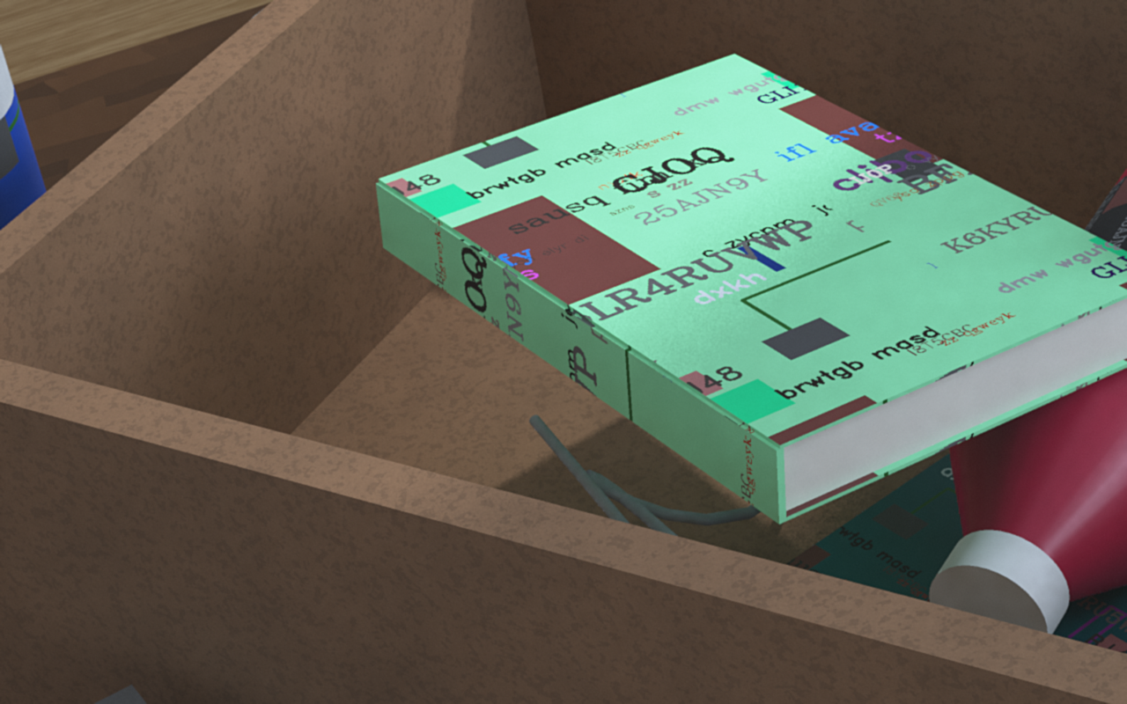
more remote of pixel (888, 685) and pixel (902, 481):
Pixel (902, 481)
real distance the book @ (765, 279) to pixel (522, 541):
11.6 cm
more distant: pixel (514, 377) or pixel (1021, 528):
Pixel (514, 377)
